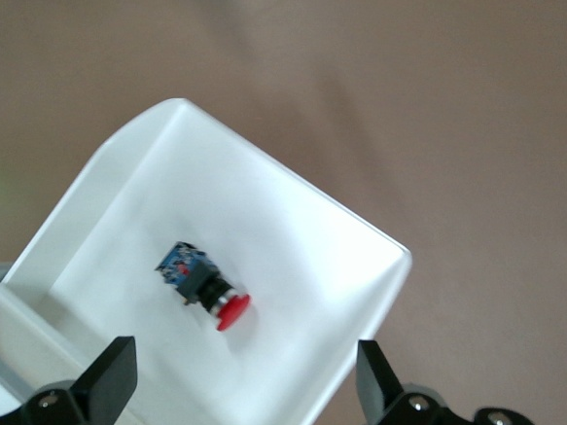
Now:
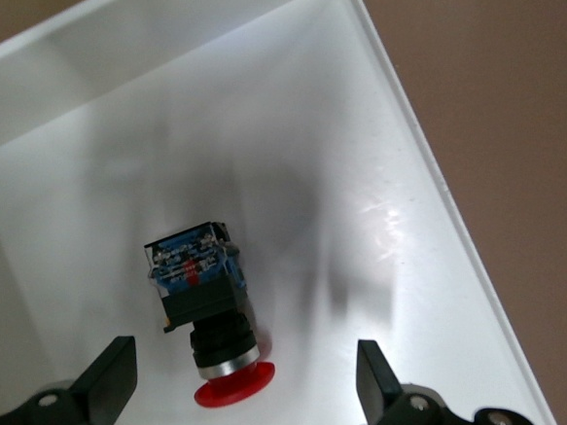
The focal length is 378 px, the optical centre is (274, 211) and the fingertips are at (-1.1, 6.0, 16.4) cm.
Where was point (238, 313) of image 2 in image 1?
[217, 278]
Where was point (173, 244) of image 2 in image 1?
[169, 261]
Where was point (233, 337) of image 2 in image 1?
[218, 286]
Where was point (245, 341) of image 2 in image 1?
[225, 286]
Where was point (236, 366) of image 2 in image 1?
[226, 298]
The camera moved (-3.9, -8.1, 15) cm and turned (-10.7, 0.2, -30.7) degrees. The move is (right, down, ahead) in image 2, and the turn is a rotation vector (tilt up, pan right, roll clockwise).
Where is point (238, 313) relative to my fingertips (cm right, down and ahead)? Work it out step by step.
Match in image 1: (217, 278)
Lens distortion: small
Without the rotation = (217, 278) rotated by (10.7, -0.2, 30.7) degrees = (209, 172)
Shift in y = 172 − 313 = -141 px
Pixels from centre = 172 − 211 = -39 px
Depth = (focal length × move down − pixels from centre × move ahead) / shift = (378 × (-8.1) − (-39) × 15) / (-141) = (-3061.8 − (-585)) / (-141) = -2476.8 / (-141) = 17.6 cm
Right of the camera = (x − centre x) × depth / focal length = (238 − 274) × 17.6 / 378 = -1.7 cm
Down from the camera = (y − centre y) × depth / focal length = (313 − 211) × 17.6 / 378 = 4.7 cm
Offset = (right, down, depth) − fingertips = (-1.7, 4.7, 17.6) − (-1.1, 6.0, 16.4) = (-0.6, -1.3, 1.2) cm
Between the fingers? maybe
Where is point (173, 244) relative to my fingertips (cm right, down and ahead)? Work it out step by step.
Match in image 1: (169, 261)
Lens distortion: small
Without the rotation = (169, 261) rotated by (10.7, -0.2, 30.7) degrees = (175, 132)
Shift in y = 132 − 244 = -112 px
Pixels from centre = 132 − 211 = -79 px
Depth = (focal length × move down − pixels from centre × move ahead) / shift = (378 × (-8.1) − (-79) × 15) / (-112) = (-3061.8 − (-1185)) / (-112) = -1876.8 / (-112) = 16.8 cm
Right of the camera = (x − centre x) × depth / focal length = (173 − 274) × 16.8 / 378 = -4.5 cm
Down from the camera = (y − centre y) × depth / focal length = (244 − 211) × 16.8 / 378 = 1.5 cm
Offset = (right, down, depth) − fingertips = (-4.5, 1.5, 16.8) − (-1.1, 6.0, 16.4) = (-3.4, -4.5, 0.4) cm
Between the fingers? no
